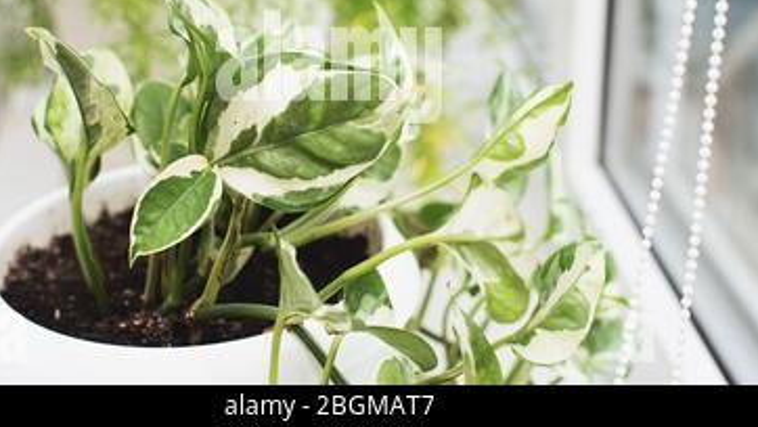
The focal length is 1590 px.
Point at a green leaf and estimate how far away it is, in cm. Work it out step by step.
Location: (304, 132)
Edges: (218, 164), (396, 99)
Apparent span = √((396 - 218)² + (164 - 99)²) = 189 px
True span ≈ 5.8 cm
Distance from the camera = focal length · true span / apparent span = 1590 · 5.8 / 189 = 48.8 cm
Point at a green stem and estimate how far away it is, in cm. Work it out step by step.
Location: (373, 210)
Edges: (248, 241), (480, 160)
Apparent span = √((480 - 248)² + (241 - 160)²) = 246 px
True span ≈ 8.3 cm
Distance from the camera = focal length · true span / apparent span = 1590 · 8.3 / 246 = 53.6 cm
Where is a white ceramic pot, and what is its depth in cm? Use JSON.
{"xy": [141, 365], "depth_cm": 51.1}
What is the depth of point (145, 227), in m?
0.484
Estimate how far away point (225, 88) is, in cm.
49.8
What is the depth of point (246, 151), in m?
0.493
